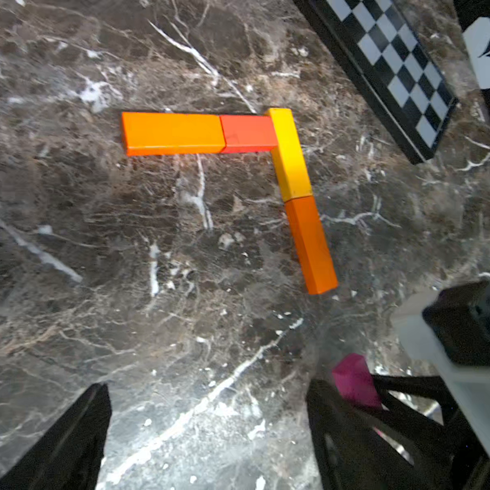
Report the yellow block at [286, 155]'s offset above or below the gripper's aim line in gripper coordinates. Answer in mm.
up: 32 millimetres
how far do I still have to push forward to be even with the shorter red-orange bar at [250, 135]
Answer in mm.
roughly 216 millimetres
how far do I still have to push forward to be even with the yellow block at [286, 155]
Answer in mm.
roughly 222 millimetres
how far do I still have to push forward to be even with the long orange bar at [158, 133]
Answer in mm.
roughly 177 millimetres
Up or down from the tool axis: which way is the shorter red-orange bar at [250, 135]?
up
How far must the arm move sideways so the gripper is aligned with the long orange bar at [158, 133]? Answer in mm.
left: 38 millimetres
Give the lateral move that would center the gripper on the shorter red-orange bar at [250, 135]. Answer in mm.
right: 45 millimetres
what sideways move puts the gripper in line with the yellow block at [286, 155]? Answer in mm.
right: 83 millimetres
